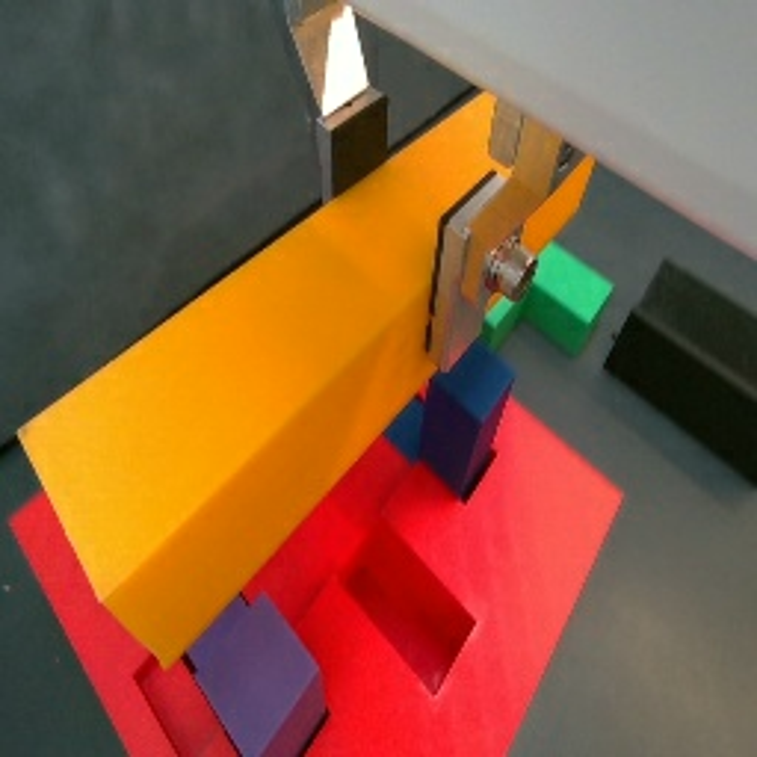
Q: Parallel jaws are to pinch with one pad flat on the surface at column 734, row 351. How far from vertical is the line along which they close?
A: 53°
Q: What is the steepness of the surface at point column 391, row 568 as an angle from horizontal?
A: 87°
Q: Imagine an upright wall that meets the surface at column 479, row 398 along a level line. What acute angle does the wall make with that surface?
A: 86°
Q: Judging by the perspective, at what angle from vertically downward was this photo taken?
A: 39°
